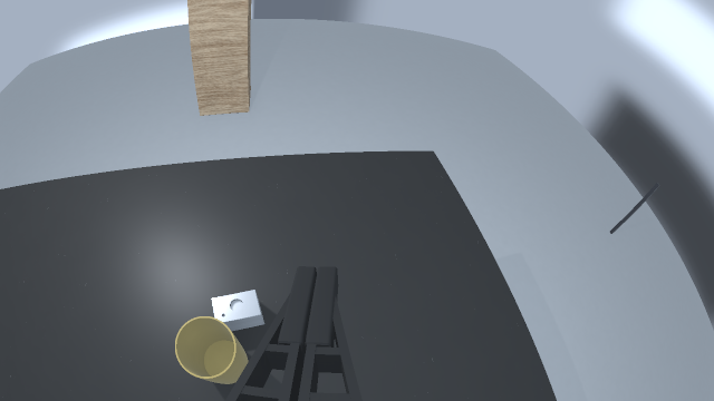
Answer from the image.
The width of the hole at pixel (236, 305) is 19 mm.
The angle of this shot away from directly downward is 42°.
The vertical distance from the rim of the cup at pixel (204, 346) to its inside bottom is 101 mm.
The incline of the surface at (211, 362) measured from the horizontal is 1°.
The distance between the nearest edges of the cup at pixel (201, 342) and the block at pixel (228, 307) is 9 mm.
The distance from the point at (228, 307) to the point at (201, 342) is 63 mm.
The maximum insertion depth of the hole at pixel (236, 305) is 5 mm.
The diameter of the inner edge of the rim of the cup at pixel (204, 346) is 69 mm.
